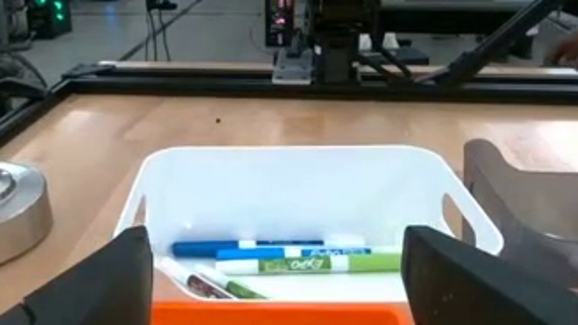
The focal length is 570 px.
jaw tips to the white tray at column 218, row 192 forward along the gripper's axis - 27 cm
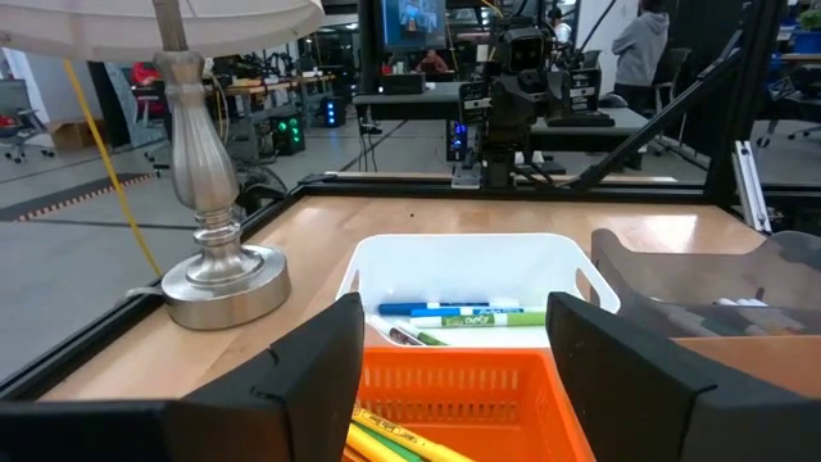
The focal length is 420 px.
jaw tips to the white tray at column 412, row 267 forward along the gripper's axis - 27 cm
